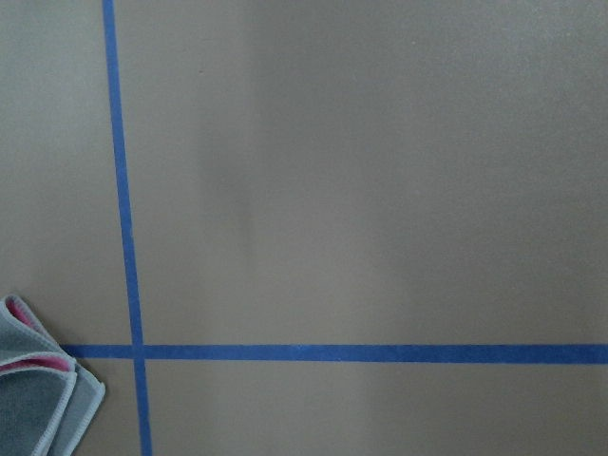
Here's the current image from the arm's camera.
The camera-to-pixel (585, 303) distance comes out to 215 millimeters.
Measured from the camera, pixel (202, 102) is 293 millimeters away.
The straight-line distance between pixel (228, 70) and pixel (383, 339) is 195 millimeters.
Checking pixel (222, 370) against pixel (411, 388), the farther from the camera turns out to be pixel (222, 370).
